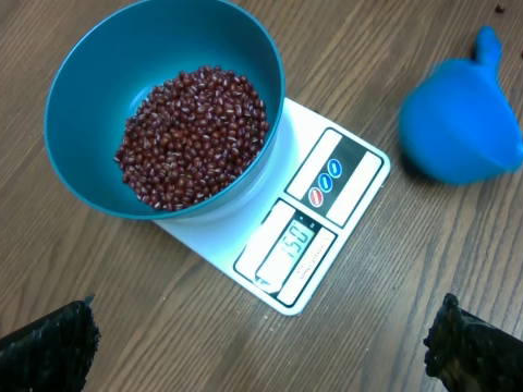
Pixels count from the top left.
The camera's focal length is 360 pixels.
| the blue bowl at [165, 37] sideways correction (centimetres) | left: 8.4 |
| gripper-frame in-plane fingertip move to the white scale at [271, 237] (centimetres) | right: 0.2 and down: 7.9 |
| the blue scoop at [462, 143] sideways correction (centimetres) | right: 13.1 |
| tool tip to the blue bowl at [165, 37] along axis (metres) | 0.239 |
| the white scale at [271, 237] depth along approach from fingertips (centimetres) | 16.5 |
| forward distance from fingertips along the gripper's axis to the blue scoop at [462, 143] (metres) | 0.159 |
